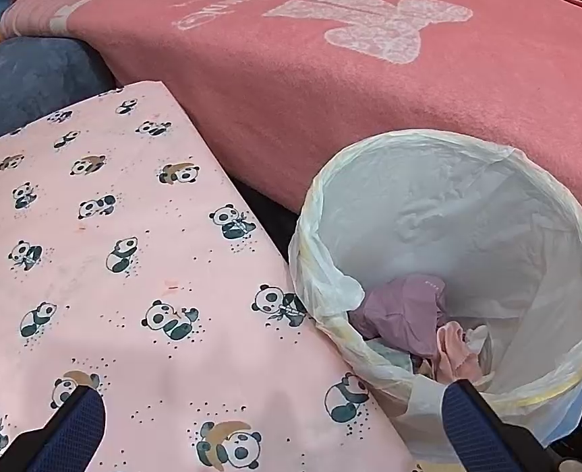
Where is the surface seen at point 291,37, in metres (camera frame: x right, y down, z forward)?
(0.002, -0.225, 0.432)

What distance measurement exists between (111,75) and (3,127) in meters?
0.24

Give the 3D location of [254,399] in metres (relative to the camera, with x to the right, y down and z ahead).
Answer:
(-0.020, 0.090, 0.216)

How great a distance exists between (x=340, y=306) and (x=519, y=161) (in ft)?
0.73

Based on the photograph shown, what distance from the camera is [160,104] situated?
43.2 centimetres

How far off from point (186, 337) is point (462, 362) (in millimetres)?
300

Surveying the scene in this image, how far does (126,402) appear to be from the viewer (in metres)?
0.21

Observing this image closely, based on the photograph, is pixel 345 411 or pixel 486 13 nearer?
pixel 345 411

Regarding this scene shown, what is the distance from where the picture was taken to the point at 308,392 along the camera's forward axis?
217 mm

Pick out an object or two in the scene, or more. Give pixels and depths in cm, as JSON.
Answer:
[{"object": "panda-print cloth", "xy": [63, 262], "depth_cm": 28.5}, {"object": "bin", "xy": [560, 229], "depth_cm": 30.5}]

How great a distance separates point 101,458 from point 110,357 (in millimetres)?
66

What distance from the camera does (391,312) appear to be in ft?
1.25

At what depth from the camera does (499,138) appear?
0.33 metres

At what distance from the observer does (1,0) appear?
739 millimetres

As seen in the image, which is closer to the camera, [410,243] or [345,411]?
[345,411]

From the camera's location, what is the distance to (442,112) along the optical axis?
1.160 ft

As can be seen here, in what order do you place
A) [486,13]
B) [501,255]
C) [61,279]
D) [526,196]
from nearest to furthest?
[61,279], [526,196], [501,255], [486,13]

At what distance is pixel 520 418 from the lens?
0.19 metres
